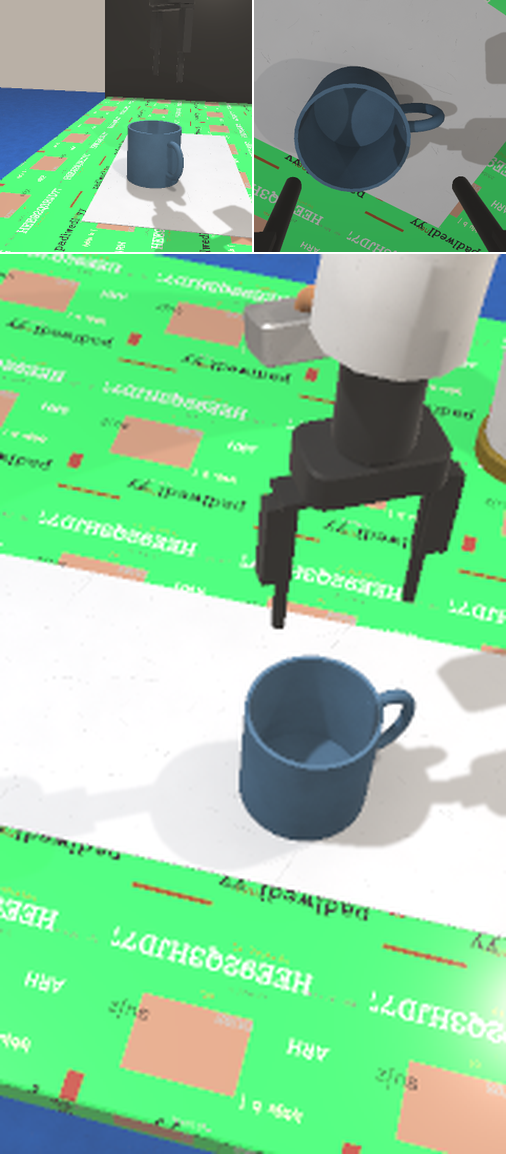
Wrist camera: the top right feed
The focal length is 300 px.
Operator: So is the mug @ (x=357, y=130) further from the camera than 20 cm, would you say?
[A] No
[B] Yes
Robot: B
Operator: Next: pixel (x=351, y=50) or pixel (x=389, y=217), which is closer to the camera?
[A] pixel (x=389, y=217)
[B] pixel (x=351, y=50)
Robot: B
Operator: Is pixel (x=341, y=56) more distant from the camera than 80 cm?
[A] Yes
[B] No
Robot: B
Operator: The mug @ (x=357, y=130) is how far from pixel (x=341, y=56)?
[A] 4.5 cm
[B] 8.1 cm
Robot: B
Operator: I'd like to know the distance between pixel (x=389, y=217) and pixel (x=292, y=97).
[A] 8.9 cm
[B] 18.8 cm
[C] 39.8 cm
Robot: B
